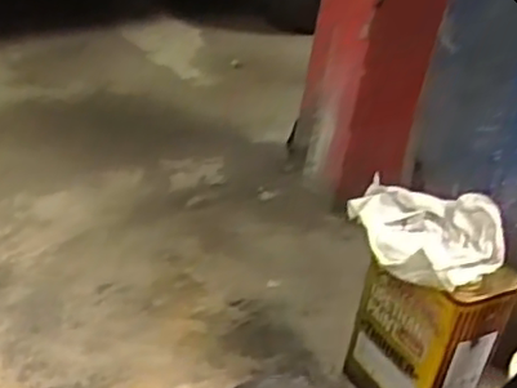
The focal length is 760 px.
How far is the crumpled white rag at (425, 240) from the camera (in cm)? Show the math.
Edges: (346, 214), (505, 246)
Actual size ≈ 18.7 cm
Size in pixels = √((505 - 346)² + (246 - 214)²) = 162 px
Depth = focal length · actual size / size in pixels = 760 · 18.7 / 162 = 87.7 cm
